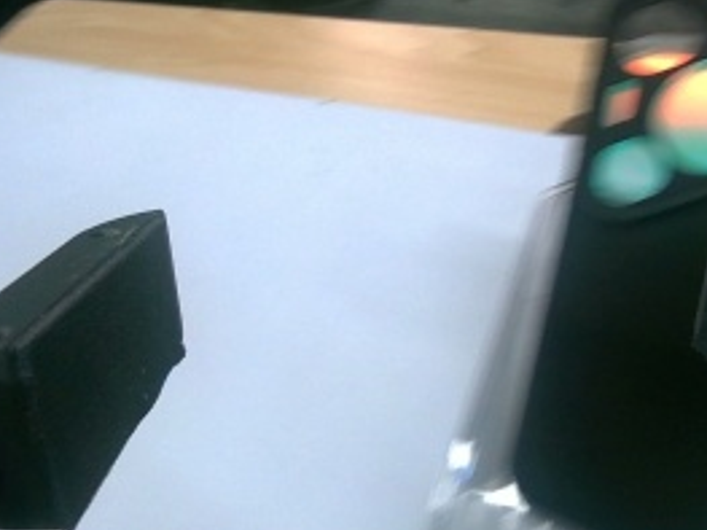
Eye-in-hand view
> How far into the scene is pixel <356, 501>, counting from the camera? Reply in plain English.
21.9 cm from the camera.
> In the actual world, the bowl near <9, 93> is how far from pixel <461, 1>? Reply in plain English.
I can't see the bowl here.
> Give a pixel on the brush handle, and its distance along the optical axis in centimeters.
I can't find the brush handle in this picture.
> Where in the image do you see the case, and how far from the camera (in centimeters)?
<662, 329>, 16.1 cm
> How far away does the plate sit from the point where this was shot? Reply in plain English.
No plate in view, so I can't say.
